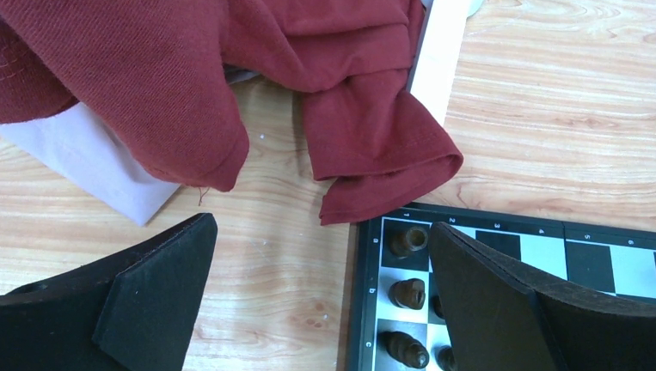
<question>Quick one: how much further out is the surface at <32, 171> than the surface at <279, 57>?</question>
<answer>8.5 centimetres</answer>
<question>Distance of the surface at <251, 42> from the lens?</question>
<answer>14.5 centimetres</answer>
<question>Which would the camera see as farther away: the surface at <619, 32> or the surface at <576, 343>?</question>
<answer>the surface at <619, 32></answer>
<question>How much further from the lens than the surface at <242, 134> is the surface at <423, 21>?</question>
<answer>16.3 centimetres</answer>
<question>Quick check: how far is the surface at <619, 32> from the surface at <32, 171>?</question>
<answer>49.2 centimetres</answer>
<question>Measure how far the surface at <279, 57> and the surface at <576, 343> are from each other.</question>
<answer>14.9 centimetres</answer>
